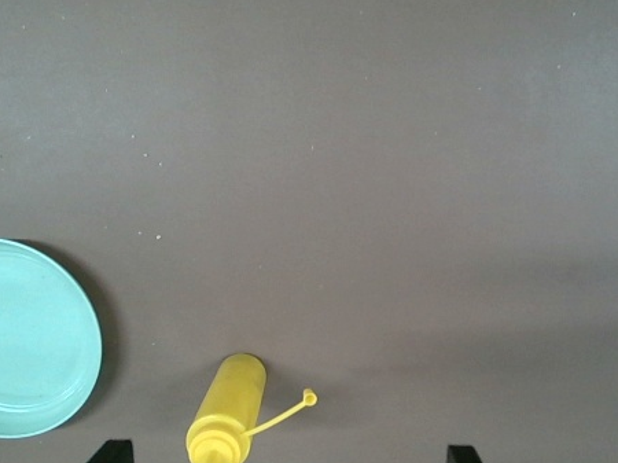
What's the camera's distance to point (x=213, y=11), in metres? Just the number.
0.486
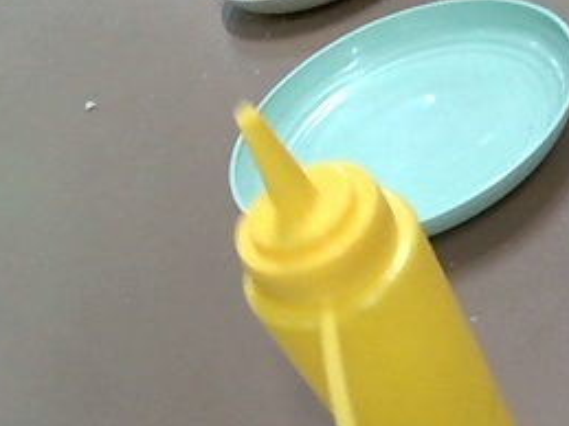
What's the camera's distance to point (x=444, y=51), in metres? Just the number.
0.507
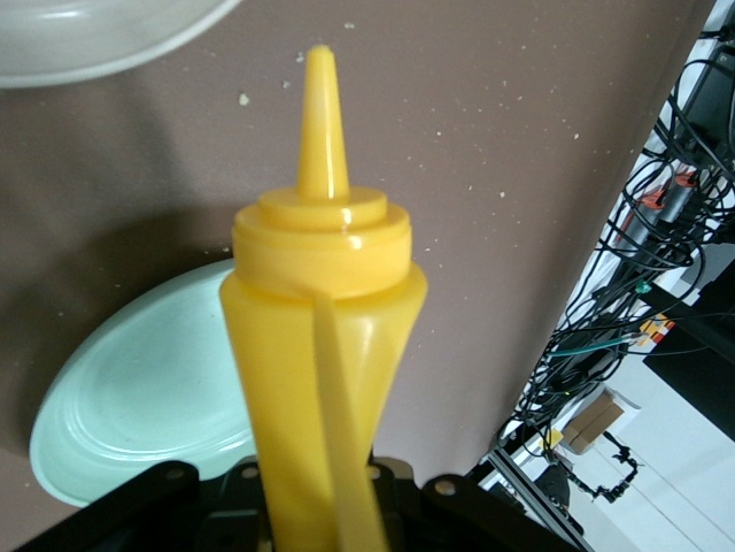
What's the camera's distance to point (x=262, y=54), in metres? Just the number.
0.182
